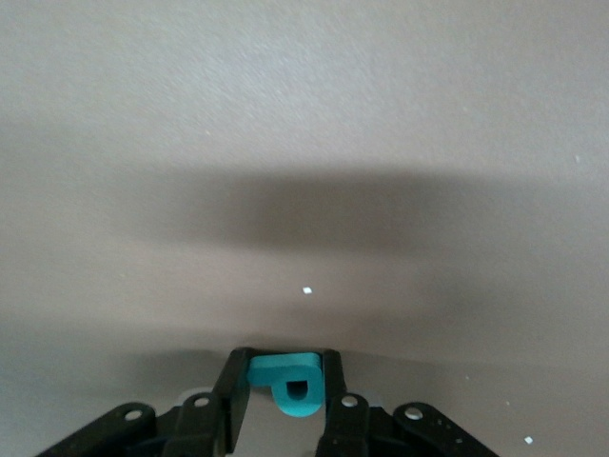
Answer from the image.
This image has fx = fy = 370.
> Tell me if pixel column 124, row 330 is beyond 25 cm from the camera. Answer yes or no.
no
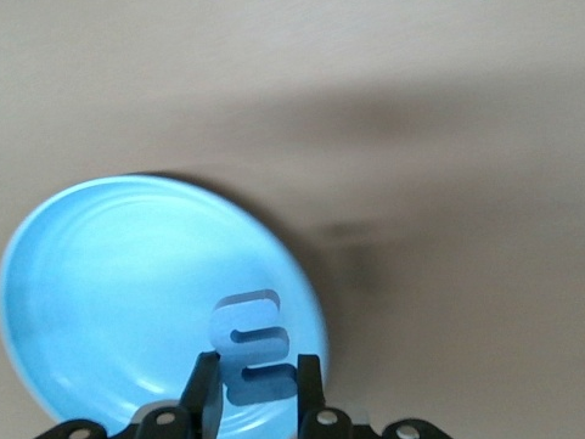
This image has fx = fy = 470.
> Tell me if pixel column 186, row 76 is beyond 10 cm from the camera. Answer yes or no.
yes
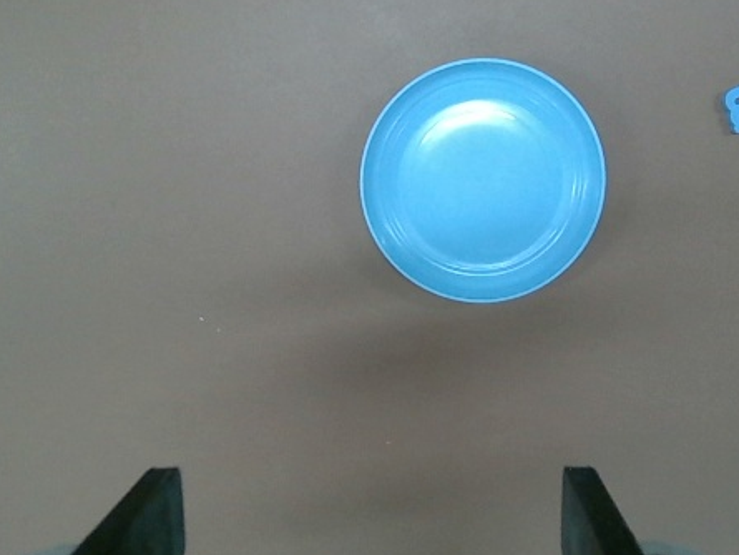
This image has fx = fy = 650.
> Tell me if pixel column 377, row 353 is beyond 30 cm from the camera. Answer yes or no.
yes
